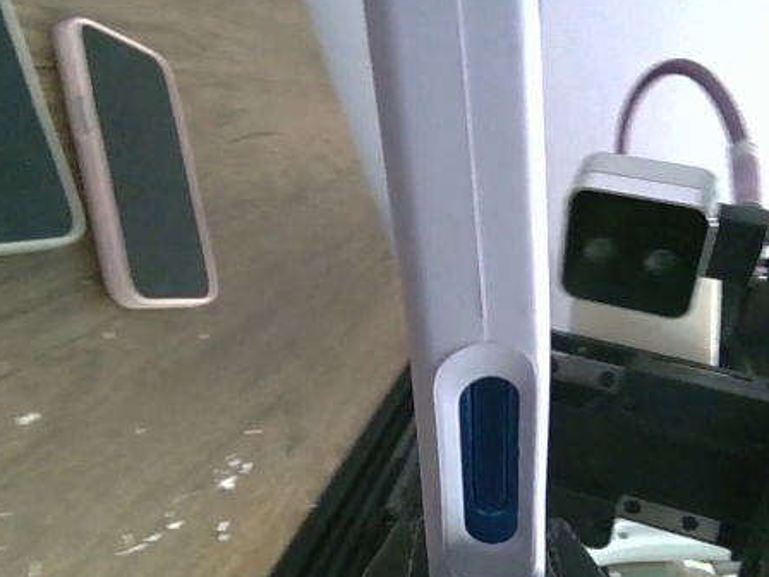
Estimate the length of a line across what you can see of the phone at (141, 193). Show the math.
Physical size ≈ 15.3 cm
Endpoints: (108, 28), (165, 306)
Size in pixels = √((165 − 108)² + (306 − 28)²) = 284 px
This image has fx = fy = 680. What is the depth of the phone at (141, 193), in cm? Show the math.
Distance = focal length × physical size / size in pixels = 680 × 15.3 / 284 = 36.6 cm
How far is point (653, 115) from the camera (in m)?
0.69
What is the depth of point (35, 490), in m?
0.27
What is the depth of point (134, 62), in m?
0.37
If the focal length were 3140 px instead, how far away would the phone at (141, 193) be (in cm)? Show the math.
Distance = focal length × physical size / size in pixels = 3140 × 15.3 / 284 = 169.2 cm
